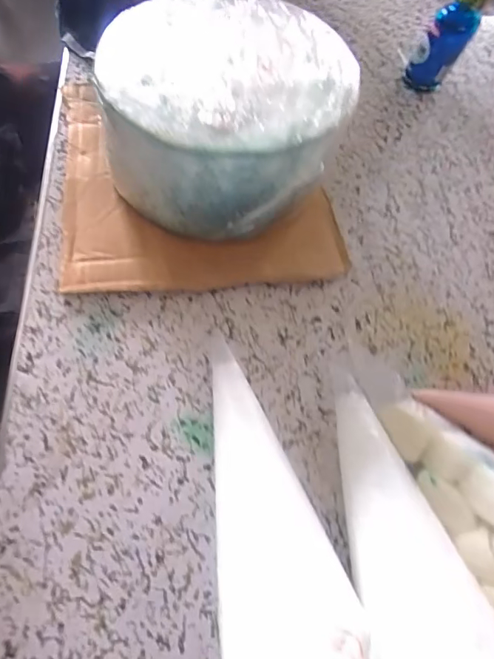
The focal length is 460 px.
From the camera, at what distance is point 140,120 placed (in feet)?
0.675

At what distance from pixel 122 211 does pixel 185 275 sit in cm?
6.1

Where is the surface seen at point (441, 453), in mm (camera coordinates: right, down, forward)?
(85, 50, 245)

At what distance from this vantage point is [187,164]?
213 millimetres

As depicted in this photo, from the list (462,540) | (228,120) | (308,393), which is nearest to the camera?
(228,120)

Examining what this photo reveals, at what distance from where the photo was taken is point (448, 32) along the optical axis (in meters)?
0.321

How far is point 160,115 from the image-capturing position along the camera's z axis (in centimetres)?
20.8

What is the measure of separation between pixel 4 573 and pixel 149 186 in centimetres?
19.6

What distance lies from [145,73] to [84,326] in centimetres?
14.5

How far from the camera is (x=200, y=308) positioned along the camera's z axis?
10.71 inches

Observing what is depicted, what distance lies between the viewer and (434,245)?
1.043 ft

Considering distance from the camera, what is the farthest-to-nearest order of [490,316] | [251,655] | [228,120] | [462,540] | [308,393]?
[490,316]
[308,393]
[462,540]
[228,120]
[251,655]

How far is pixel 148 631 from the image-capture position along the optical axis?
0.729 ft

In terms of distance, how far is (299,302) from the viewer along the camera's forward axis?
28.5 cm

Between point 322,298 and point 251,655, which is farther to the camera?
point 322,298

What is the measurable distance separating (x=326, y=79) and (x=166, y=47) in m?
0.091

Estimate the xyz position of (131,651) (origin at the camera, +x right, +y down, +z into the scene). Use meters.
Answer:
(-0.052, 0.129, 0.218)

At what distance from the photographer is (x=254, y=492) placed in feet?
0.723

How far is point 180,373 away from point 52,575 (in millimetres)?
106

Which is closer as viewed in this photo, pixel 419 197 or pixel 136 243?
pixel 136 243

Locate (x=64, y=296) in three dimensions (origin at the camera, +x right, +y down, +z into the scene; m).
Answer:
(-0.108, -0.021, 0.256)

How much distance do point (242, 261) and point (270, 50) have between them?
0.405 feet
